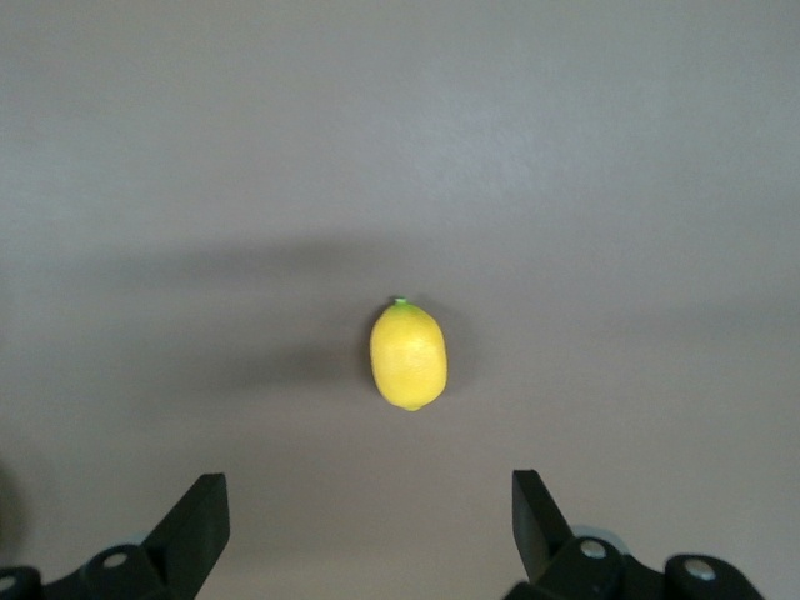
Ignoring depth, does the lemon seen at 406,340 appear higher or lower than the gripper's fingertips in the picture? higher
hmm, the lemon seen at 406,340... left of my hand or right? right
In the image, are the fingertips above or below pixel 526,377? below
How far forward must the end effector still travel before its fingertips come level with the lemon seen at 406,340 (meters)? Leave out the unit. 0.217
